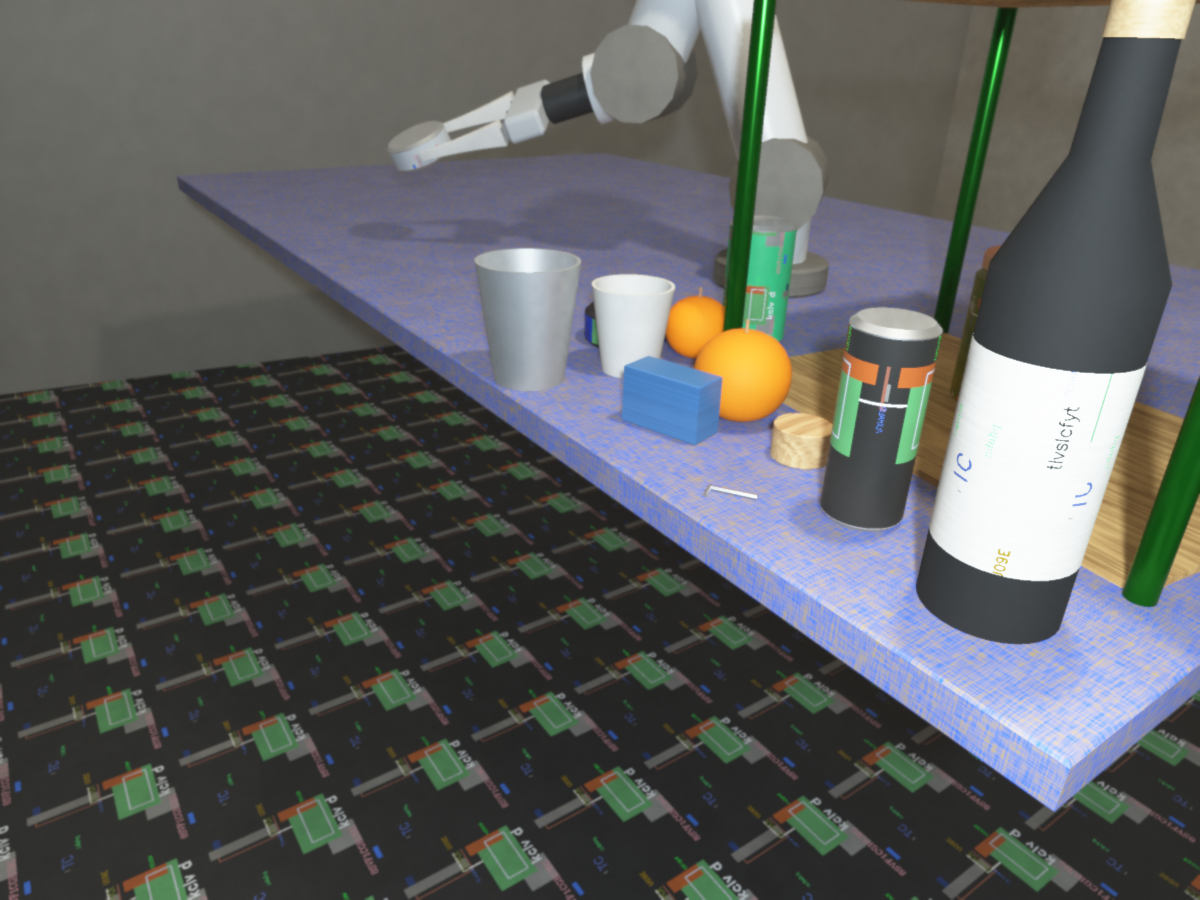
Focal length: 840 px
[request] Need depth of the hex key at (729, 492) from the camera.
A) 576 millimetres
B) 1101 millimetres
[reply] A) 576 millimetres
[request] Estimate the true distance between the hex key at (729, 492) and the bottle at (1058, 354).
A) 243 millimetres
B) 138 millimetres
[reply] A) 243 millimetres
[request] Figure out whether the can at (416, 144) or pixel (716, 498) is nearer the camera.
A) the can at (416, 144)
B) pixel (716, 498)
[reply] B) pixel (716, 498)
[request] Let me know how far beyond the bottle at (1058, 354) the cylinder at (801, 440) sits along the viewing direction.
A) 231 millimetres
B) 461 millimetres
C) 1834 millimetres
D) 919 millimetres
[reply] A) 231 millimetres
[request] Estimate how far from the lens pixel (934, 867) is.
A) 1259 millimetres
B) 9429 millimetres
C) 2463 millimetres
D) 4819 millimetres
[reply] A) 1259 millimetres
